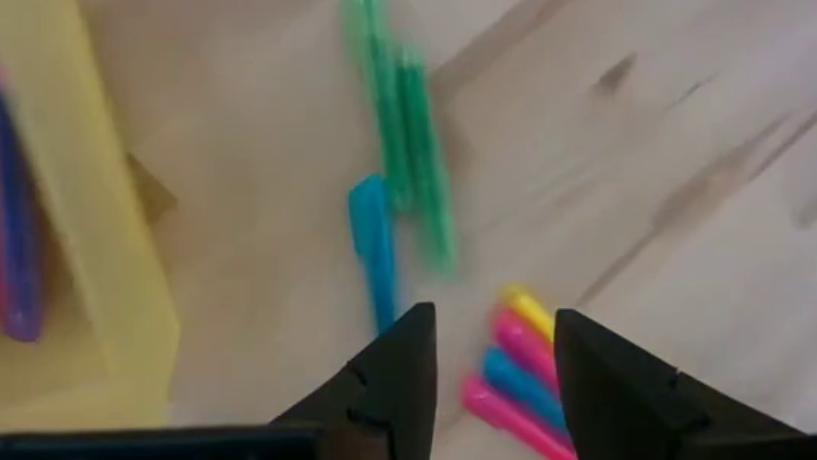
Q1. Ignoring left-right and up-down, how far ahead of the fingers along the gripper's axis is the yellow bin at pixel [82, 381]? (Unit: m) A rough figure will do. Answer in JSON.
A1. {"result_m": 0.05}

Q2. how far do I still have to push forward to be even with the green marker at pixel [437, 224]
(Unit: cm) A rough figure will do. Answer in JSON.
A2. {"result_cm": 9}

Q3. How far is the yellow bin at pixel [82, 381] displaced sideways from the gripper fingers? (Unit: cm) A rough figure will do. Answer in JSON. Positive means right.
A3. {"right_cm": -15}

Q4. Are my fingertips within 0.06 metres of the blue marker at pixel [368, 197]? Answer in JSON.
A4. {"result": false}

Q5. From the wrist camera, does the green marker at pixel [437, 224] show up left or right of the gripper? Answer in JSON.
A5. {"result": "left"}

